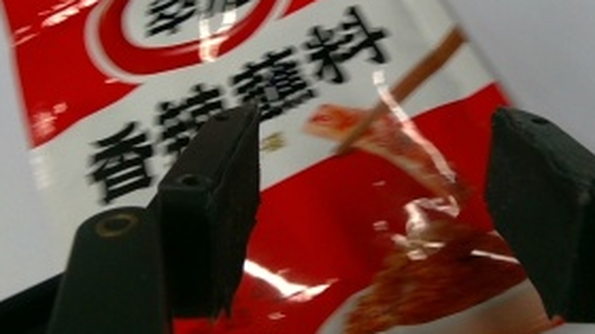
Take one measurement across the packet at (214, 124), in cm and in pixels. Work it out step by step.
True size: about 16.4 cm
Opposite edges: (31, 163), (483, 68)
Apparent size = sqrt((483 - 31)^2 + (163 - 68)^2) = 462 px
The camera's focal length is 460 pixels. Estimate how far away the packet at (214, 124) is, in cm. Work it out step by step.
Distance from the camera = focal length * true size / apparent size = 460 * 16.4 / 462 = 16.3 cm
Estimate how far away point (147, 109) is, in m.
0.16
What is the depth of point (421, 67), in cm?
14.8
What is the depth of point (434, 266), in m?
0.12
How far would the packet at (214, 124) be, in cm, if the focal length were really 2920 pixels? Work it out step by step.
Distance from the camera = focal length * true size / apparent size = 2920 * 16.4 / 462 = 103.7 cm
